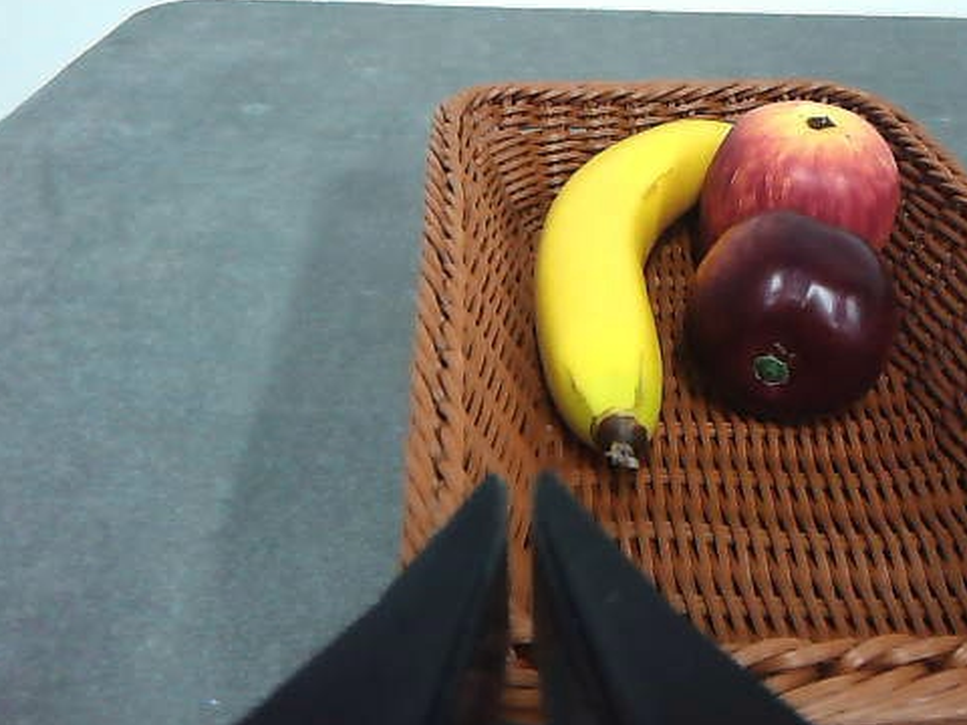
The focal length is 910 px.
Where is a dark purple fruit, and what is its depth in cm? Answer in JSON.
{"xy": [794, 315], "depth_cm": 26.9}
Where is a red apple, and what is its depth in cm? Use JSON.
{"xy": [808, 158], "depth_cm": 31.7}
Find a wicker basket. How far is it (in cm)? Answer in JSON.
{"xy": [923, 556], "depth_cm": 25.2}
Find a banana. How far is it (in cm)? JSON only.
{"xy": [597, 335], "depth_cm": 26.9}
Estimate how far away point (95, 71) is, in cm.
57.2
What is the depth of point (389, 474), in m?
0.284
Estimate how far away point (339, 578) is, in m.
0.251
